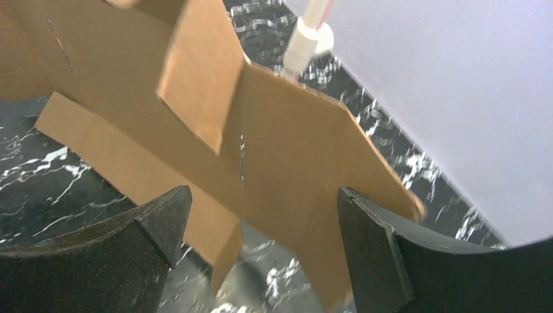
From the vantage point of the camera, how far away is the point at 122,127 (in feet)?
1.09

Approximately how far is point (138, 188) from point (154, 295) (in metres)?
0.27

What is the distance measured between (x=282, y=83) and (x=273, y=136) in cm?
4.1

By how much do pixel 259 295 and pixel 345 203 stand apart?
10.33 inches

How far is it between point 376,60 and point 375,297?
52.6 cm

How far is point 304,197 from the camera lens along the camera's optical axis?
0.656 feet

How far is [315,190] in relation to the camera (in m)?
0.18

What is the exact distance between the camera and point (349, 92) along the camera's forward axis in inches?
22.12

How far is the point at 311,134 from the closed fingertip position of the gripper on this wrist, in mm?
42

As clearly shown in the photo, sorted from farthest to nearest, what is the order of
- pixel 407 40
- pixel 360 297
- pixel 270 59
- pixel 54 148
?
pixel 270 59 > pixel 407 40 > pixel 54 148 > pixel 360 297

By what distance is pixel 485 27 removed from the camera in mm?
389

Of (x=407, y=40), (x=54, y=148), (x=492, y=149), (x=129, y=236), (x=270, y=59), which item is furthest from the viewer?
(x=270, y=59)

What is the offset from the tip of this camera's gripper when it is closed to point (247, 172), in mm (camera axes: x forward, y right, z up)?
(77, -16, 7)

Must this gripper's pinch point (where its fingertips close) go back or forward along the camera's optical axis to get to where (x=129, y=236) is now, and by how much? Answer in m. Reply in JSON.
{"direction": "back", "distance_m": 0.062}

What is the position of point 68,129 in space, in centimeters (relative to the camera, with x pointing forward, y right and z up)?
(36.5, -27.2, 3.9)

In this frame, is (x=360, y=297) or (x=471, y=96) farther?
(x=471, y=96)

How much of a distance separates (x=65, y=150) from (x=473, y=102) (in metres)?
0.60

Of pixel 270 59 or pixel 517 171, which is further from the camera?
pixel 270 59

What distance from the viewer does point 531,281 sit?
4.1cm

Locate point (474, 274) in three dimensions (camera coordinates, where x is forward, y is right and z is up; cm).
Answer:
(4.9, 3.4, -2.0)

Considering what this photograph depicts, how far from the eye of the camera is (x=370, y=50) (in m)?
0.54

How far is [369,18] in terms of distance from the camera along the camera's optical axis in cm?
51.5

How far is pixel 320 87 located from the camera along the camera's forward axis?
0.55 metres

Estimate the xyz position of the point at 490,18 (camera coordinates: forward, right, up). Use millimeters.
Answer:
(381, 291, 192)

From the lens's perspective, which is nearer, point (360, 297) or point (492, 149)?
point (360, 297)

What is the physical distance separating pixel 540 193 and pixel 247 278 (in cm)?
44.2

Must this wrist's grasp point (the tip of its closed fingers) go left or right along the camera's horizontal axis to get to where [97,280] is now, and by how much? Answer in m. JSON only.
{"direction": "left", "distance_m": 0.037}
